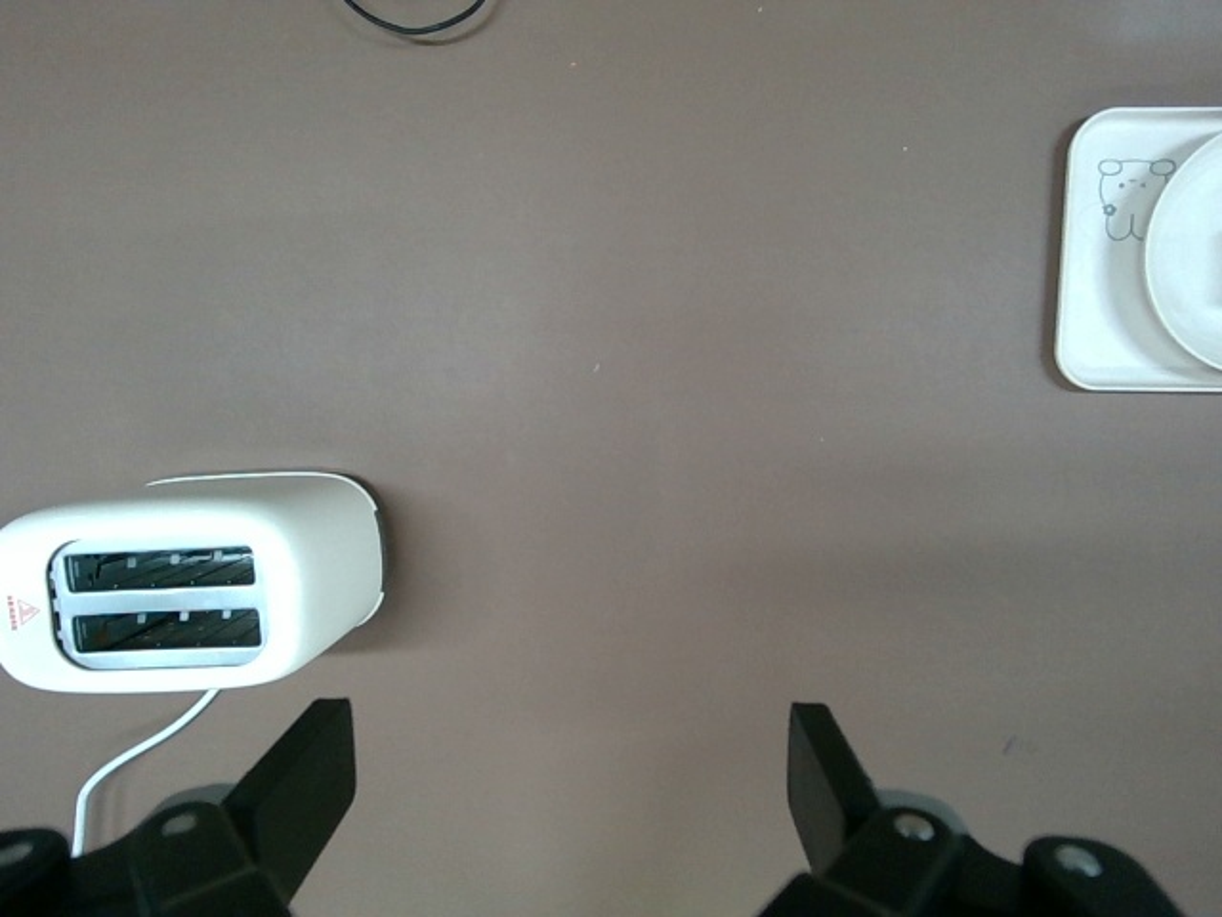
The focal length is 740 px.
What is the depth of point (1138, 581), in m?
0.616
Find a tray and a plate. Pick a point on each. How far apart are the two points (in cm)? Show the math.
Tray: pixel (1114, 344), depth ≈ 59.6 cm
Plate: pixel (1186, 220), depth ≈ 58.6 cm
Gap in the image plane ≈ 11.0 cm
Depth gap = 59.6 − 58.6 = 1.0 cm
Straight-line distance = √(gap in the image plane² + depth gap²) = √(11.0² + 1.0²) = 11.0 cm
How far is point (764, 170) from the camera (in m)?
0.597
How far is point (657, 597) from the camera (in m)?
0.630
